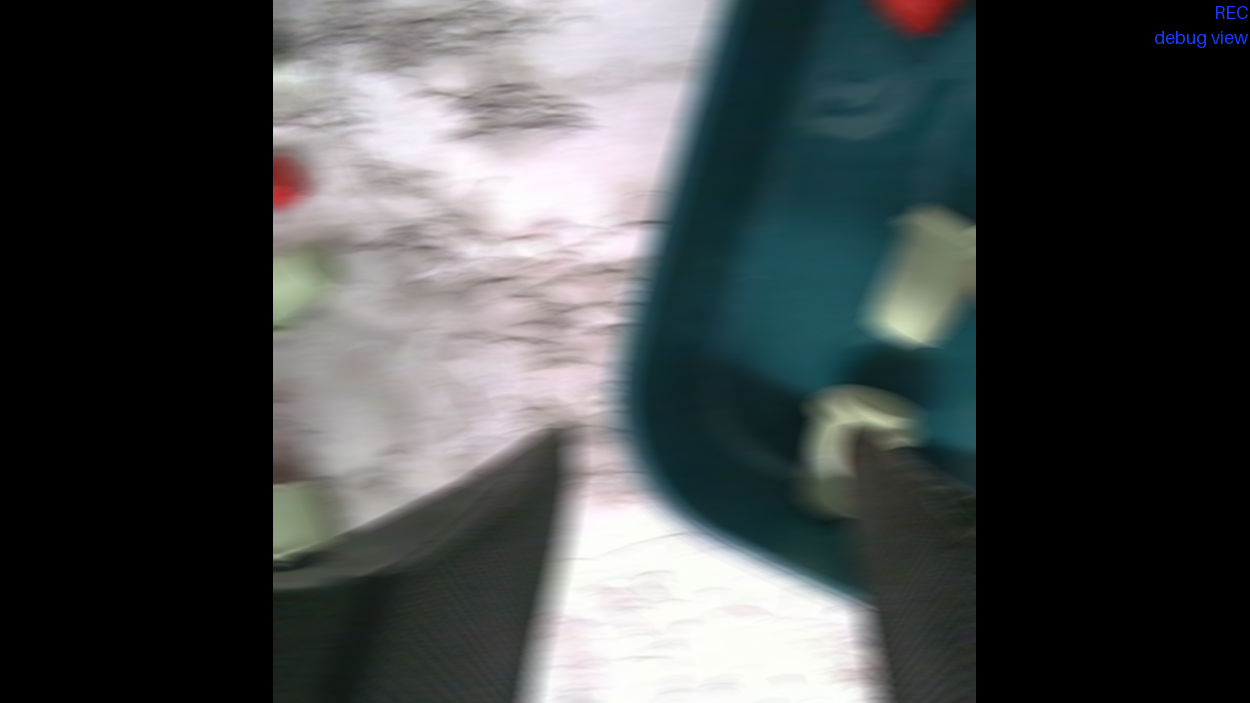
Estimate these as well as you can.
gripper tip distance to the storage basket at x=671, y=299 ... 8.4 cm
